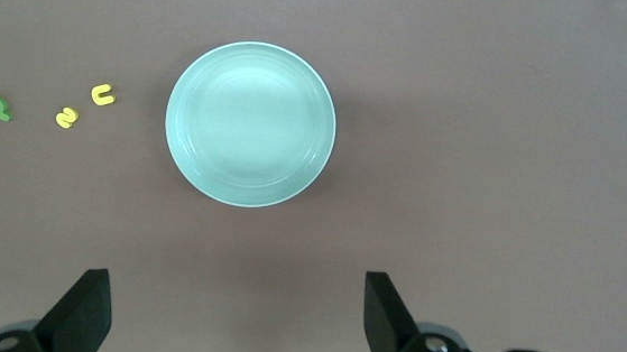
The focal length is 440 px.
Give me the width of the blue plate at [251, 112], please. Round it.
About 0.20 meters
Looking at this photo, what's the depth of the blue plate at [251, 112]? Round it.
About 0.52 meters
